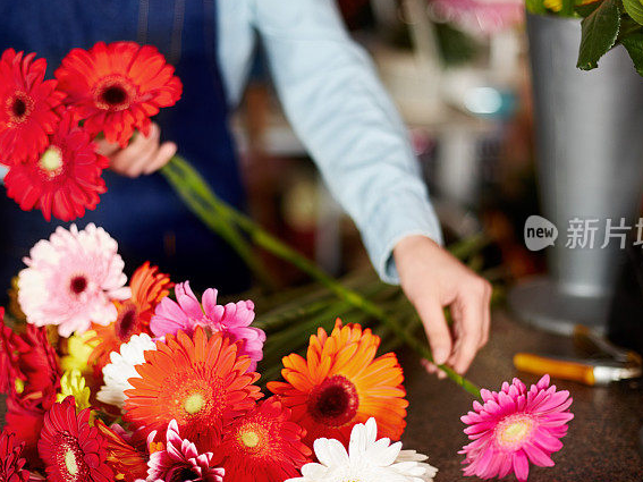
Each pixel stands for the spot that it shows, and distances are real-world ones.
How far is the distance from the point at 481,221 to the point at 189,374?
5.53ft

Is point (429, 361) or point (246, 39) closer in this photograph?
point (429, 361)

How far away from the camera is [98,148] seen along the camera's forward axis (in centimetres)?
55

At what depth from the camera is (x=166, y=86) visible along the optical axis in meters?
0.52

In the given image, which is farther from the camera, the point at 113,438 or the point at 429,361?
the point at 429,361

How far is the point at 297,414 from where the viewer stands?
514 mm

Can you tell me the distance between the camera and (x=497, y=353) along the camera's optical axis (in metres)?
0.82

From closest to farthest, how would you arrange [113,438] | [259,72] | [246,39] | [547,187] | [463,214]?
[113,438], [547,187], [246,39], [463,214], [259,72]

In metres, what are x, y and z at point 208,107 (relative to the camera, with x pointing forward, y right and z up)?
(1.03, -0.15, 0.17)

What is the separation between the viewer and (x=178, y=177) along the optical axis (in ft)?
2.42

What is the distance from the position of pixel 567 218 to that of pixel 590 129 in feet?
0.33

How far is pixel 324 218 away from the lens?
258 centimetres

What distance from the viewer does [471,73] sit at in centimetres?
267

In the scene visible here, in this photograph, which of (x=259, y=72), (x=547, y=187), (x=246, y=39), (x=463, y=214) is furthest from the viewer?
(x=259, y=72)

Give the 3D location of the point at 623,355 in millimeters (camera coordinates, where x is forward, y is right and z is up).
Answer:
(767, 287, -109)

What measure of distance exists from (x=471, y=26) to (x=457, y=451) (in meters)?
2.31

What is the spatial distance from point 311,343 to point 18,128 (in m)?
0.23

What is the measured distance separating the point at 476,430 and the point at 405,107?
1964 millimetres

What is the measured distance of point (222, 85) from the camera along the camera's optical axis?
1056 millimetres

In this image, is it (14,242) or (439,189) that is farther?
(439,189)

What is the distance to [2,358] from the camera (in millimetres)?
556

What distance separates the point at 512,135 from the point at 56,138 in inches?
87.2

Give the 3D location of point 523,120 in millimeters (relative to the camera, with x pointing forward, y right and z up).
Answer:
(2562, 643, 383)
